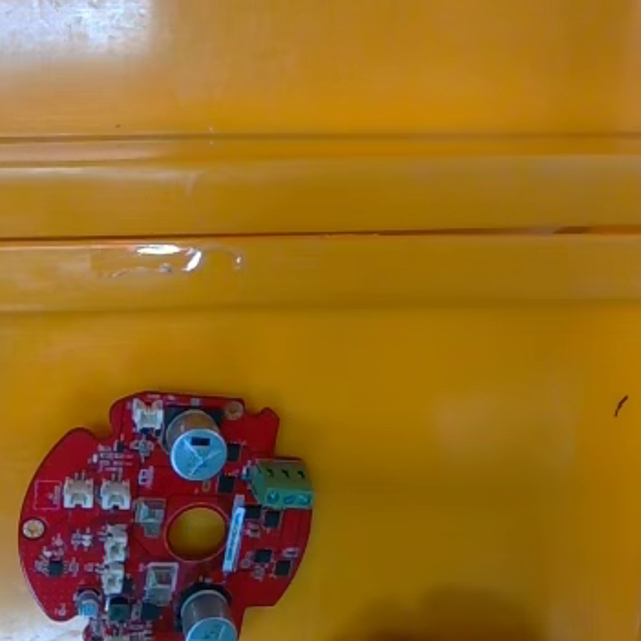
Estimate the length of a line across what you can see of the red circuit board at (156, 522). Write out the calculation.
Physical size ≈ 7.4 cm
Edges: (25, 569), (251, 490)
Size in the image = √((251 - 25)² + (569 - 490)²) = 239 px
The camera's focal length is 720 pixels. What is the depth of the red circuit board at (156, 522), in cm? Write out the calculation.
Distance = focal length · physical size / size in the image = 720 · 7.4 / 239 = 22.3 cm
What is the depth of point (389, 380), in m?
0.23
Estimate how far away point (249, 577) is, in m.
0.23
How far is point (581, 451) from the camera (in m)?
0.24
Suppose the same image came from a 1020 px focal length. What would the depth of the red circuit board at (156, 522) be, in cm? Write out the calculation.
Distance = focal length · physical size / size in the image = 1020 · 7.4 / 239 = 31.6 cm
